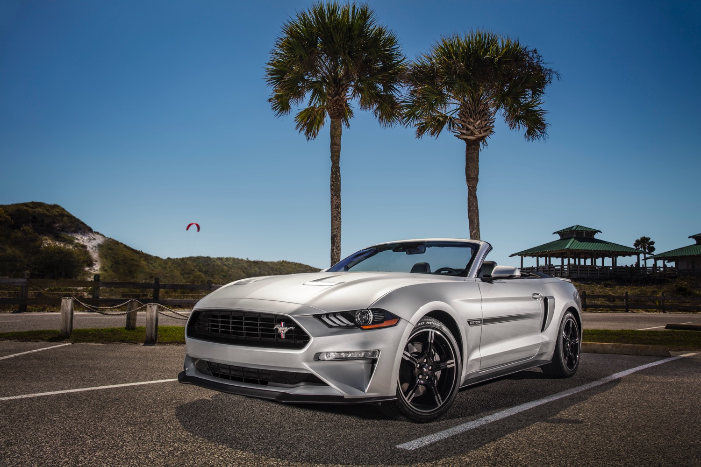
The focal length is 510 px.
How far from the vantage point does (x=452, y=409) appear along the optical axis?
4371 millimetres

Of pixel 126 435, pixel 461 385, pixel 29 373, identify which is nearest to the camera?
pixel 126 435

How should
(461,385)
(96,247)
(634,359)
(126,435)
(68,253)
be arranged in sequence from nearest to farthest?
(126,435) → (461,385) → (634,359) → (68,253) → (96,247)

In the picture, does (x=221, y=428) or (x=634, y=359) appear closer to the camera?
(x=221, y=428)

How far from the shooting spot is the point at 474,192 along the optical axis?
622 inches

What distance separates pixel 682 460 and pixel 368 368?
6.48 ft

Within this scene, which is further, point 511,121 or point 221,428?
point 511,121

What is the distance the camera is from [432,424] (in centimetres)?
384

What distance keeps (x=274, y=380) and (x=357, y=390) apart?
58 cm

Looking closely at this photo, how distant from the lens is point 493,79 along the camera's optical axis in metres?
16.2

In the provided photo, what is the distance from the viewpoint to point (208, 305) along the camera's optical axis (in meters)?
4.09

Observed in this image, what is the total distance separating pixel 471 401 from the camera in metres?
4.71

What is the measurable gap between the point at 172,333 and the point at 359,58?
9.55 m

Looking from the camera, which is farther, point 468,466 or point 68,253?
point 68,253

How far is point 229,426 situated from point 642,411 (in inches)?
135

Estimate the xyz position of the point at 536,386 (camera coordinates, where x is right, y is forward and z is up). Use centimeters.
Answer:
(200, 548, -165)

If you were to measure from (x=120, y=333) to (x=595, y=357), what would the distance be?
9039mm

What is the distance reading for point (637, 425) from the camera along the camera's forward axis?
3883 mm

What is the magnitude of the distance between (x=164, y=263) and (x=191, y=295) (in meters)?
23.5

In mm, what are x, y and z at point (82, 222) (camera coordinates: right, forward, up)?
(-24342, 46375, 955)

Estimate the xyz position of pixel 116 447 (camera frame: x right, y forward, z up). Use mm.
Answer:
(-1475, 3221, -1352)

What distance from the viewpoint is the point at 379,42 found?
15.6 meters

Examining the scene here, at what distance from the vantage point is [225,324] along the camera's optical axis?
12.7 feet
